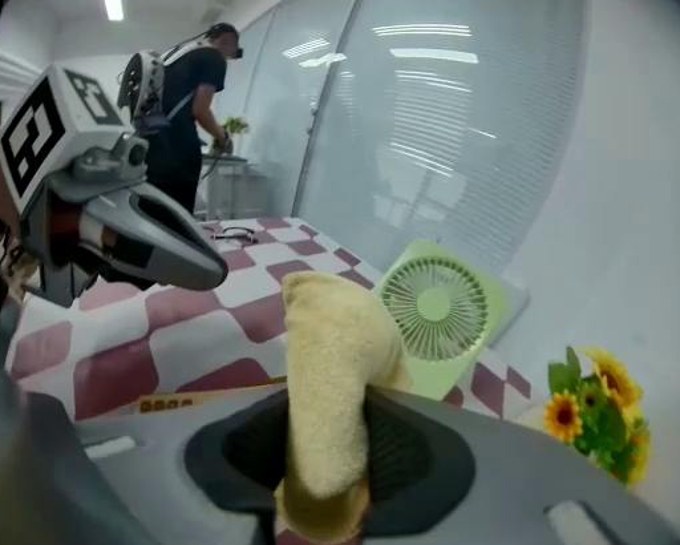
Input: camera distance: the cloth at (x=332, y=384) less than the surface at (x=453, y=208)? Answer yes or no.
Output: yes
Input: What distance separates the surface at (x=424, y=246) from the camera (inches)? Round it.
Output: about 9 in
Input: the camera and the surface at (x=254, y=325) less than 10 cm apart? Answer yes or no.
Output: no
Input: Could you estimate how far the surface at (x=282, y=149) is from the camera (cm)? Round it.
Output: about 119 cm
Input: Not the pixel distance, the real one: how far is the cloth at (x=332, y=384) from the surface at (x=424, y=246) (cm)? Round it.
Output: about 19 cm
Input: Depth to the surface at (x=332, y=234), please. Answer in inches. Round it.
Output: about 40 in
